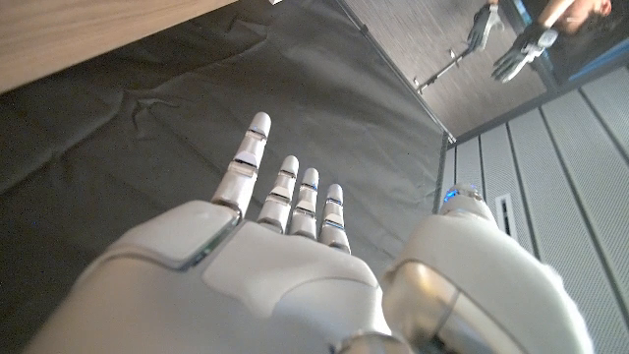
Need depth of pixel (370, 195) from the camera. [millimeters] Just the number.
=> 544
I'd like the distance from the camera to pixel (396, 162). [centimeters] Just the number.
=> 63.4
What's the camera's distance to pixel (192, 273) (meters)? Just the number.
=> 0.052
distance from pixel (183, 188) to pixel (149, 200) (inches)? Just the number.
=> 1.6
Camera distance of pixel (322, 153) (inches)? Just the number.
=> 19.5
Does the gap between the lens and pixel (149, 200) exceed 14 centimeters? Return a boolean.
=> true
